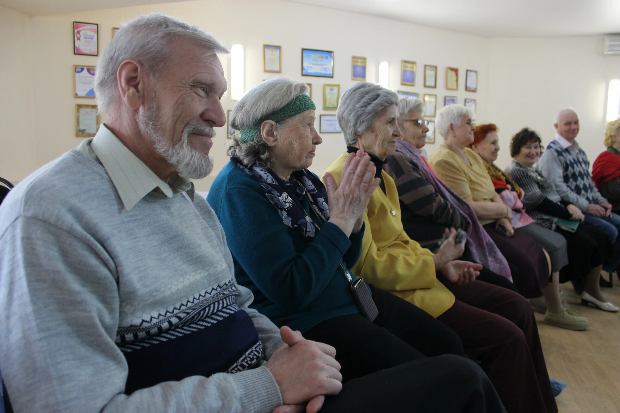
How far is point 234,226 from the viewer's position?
1335 millimetres

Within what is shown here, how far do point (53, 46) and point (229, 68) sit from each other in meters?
1.70

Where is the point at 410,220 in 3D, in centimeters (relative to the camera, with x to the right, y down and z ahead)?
(55, 8, 240)

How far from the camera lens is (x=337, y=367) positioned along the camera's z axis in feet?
3.32

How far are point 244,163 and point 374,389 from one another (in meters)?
0.88

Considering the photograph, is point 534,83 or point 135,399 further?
point 534,83

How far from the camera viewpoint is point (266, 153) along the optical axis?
157 centimetres

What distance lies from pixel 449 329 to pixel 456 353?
9 centimetres

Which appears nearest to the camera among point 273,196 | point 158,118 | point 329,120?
point 158,118

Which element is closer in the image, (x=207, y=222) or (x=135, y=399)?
(x=135, y=399)

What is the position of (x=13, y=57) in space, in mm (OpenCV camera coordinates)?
(-2567, -1289, 3811)

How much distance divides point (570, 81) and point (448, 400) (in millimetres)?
7869

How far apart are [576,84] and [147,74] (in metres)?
8.09

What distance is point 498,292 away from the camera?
80.7 inches

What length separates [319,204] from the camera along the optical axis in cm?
162

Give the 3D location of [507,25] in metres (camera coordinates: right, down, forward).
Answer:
(3.01, -2.75, 6.69)

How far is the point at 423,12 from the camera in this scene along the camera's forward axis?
19.8 ft

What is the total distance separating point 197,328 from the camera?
930 mm

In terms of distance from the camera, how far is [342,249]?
1.36m

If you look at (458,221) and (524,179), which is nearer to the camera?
(458,221)

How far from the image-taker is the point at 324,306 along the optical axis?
4.71 feet

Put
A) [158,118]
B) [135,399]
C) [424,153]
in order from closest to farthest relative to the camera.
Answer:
[135,399]
[158,118]
[424,153]

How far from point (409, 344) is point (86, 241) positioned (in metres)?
1.07
